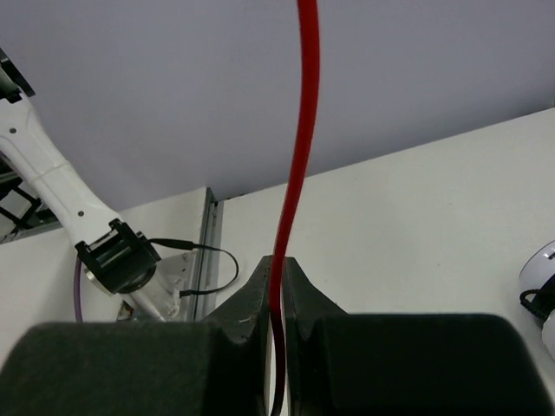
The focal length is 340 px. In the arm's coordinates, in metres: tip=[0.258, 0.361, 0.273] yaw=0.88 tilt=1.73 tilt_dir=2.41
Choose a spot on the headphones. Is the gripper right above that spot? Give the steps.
Headphones: pixel (536, 277)
Where the gripper would land: below the picture
Gap right in the picture ≈ 0.204 m
Gap up in the picture ≈ 0.113 m
Picture right, in the arm's axes = (cos(yaw), sin(yaw)) = (cos(0.88), sin(0.88)) = (0.637, 0.771)
Picture up, in the arm's axes = (-sin(yaw), cos(yaw)) = (-0.771, 0.637)
Move = gap right * picture right + gap up * picture up = 0.204 * (0.637, 0.771) + 0.113 * (-0.771, 0.637) = (0.043, 0.229) m
Target = tip + move = (0.258, 0.361) + (0.043, 0.229) = (0.301, 0.590) m
Distance to move = sqrt(0.043^2 + 0.229^2) = 0.233 m
Lined up (within 0.02 m)? 0.233 >= 0.02, so no
